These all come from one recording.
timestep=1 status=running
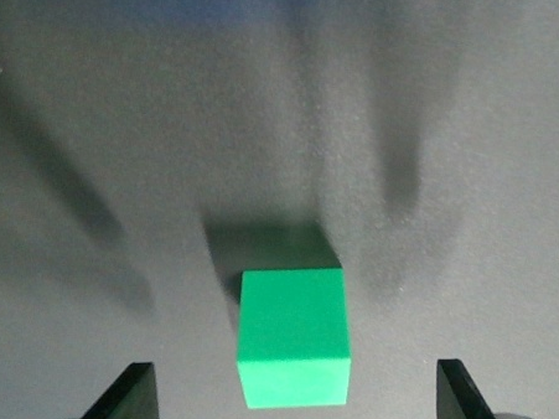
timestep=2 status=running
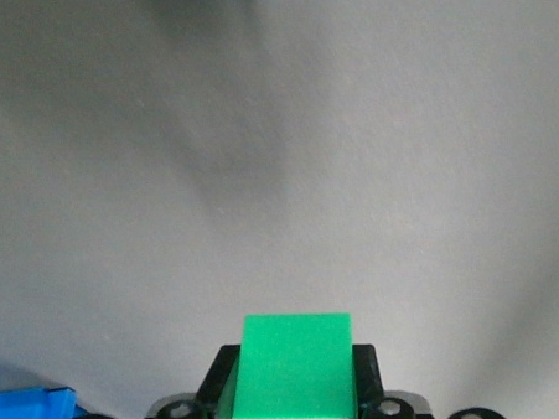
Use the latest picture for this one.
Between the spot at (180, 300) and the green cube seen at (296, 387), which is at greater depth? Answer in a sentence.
The spot at (180, 300) is more distant.
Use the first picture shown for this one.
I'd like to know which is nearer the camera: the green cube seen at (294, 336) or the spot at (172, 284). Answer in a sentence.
The green cube seen at (294, 336) is in front.
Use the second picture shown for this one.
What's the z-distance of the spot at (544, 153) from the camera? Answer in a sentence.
That's 244 mm.
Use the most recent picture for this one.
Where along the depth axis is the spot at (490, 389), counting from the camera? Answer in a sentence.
It's roughly 539 mm from the lens.
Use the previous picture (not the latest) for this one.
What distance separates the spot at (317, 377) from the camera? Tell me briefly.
152 mm from the camera.
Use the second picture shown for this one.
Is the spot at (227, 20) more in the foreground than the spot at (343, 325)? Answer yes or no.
no
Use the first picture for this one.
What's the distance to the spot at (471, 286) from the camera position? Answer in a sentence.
The spot at (471, 286) sits about 175 mm away.
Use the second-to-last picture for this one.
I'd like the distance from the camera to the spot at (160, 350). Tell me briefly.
Close to 209 mm.
